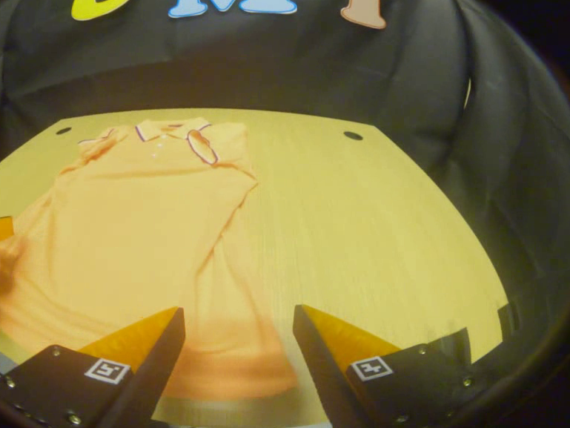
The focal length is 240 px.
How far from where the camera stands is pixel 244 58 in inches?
21.90

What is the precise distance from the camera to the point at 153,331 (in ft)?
0.32

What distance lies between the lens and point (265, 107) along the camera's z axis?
68.1cm

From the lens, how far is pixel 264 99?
0.66m

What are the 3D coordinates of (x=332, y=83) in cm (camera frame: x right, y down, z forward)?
(16.8, -44.8, 64.5)

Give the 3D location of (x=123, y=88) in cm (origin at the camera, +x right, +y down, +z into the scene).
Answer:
(-46.8, -46.5, 54.5)

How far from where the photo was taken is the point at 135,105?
598 mm

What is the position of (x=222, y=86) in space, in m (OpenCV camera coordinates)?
(-0.158, -0.428, 0.612)

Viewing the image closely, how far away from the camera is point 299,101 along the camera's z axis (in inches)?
26.72

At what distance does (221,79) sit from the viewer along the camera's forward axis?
1.957ft

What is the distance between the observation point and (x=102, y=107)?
55.6cm

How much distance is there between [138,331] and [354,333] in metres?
0.11

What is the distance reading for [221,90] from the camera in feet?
2.04
